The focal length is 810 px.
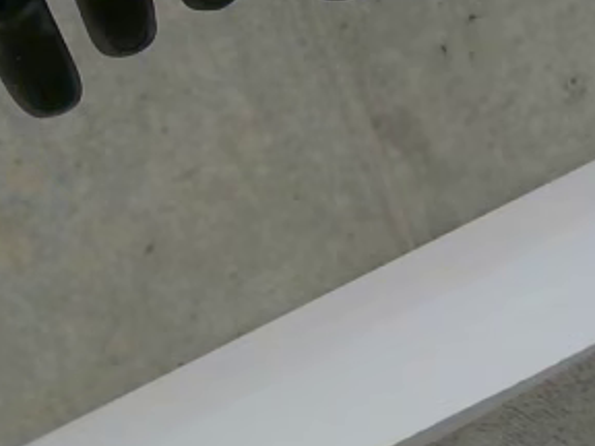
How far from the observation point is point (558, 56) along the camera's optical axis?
755 millimetres

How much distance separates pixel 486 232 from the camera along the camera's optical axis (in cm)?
68.8

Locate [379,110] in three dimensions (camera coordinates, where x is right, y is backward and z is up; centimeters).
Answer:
(7.2, -71.6, 9.7)

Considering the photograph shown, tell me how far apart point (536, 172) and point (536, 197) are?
0.132 feet

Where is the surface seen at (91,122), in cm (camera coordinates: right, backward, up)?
(-15.9, -66.0, 7.6)

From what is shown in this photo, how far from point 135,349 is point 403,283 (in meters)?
0.227

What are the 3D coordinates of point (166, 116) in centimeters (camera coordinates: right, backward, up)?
(-10.4, -67.4, 8.4)

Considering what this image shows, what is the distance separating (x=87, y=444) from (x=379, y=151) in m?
0.342

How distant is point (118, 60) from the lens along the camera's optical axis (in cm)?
66.1

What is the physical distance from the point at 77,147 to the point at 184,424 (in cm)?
24.6

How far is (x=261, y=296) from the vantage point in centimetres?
69.7

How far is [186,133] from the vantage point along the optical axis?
0.678 meters

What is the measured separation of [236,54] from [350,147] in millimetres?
121

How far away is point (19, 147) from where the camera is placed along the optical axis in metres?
0.648

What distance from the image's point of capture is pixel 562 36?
755 mm

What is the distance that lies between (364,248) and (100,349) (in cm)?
23.9

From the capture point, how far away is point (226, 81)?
68.3 centimetres

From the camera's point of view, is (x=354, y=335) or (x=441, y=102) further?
(x=441, y=102)

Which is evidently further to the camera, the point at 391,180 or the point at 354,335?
the point at 391,180

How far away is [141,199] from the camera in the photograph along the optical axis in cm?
67.2
